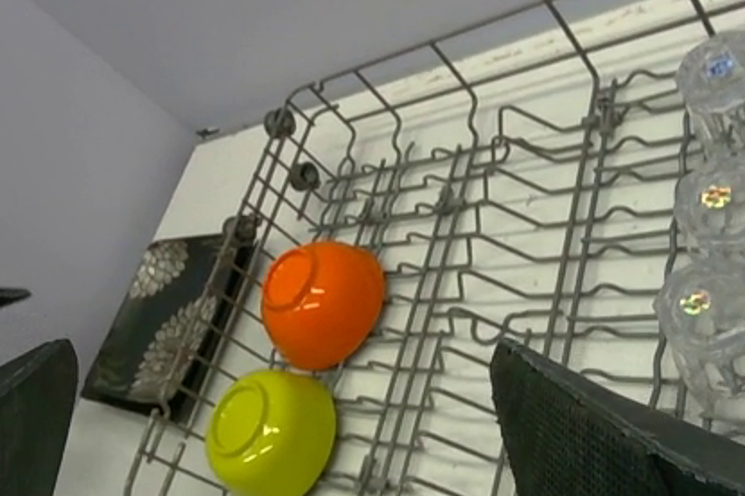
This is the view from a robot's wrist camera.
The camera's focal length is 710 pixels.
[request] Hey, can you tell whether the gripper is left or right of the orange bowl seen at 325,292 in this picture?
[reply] Left
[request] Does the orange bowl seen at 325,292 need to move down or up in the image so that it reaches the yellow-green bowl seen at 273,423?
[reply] Down
